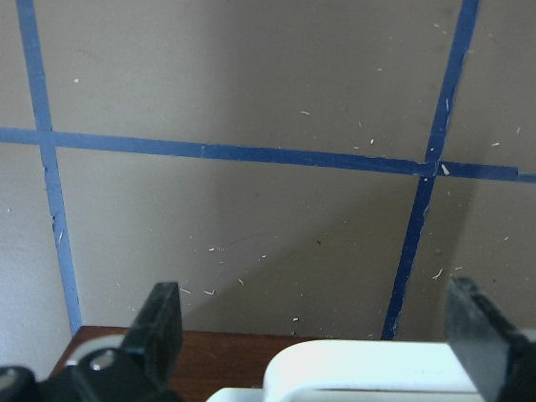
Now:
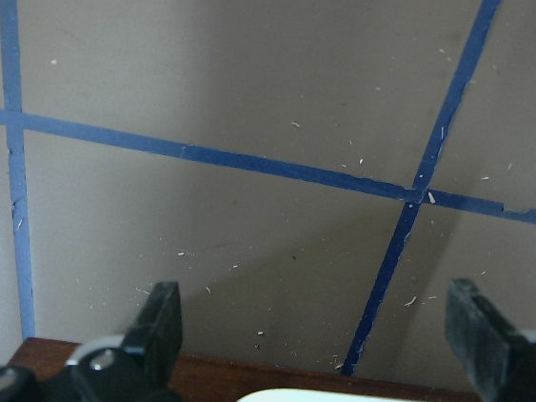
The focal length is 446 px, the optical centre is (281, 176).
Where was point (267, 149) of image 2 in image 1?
[280, 139]
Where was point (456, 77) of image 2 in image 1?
[454, 49]
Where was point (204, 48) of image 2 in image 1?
[211, 51]
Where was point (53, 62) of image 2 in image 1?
[76, 81]
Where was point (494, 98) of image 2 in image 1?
[494, 65]
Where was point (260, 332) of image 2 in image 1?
[295, 318]
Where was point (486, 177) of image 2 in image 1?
[496, 143]
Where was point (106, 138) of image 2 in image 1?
[130, 147]
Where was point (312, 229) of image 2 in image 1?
[333, 212]
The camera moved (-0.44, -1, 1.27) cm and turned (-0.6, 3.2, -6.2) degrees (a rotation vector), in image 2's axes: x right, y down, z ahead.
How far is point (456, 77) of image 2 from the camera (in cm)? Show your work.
Match in image 1: (454, 49)
Lens distortion: small
With the camera's turn undone = (454, 49) rotated by (0.6, -3.2, 6.2) degrees = (439, 64)
Shift in x = 439 - 456 = -17 px
Pixels from centre = 439 - 281 = 158 px
Depth = (focal length * move right - pixels from centre * move ahead) / shift = (446 * (-0.44) - 158 * 1.27) / (-17) = (-196.24 - 200.66) / (-17) = -396.9 / (-17) = 23.3 cm
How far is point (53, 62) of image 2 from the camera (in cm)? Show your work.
Match in image 1: (76, 81)
Lens distortion: small
With the camera's turn undone = (76, 81) rotated by (0.6, -3.2, 6.2) degrees = (57, 50)
Shift in y = 50 - 62 = -12 px
Pixels from centre = 50 - 176 = -126 px
Depth = (focal length * move down - pixels from centre * move ahead) / shift = (446 * (-1) - (-126) * 1.27) / (-12) = (-446 - (-160.02)) / (-12) = -285.98 / (-12) = 23.8 cm
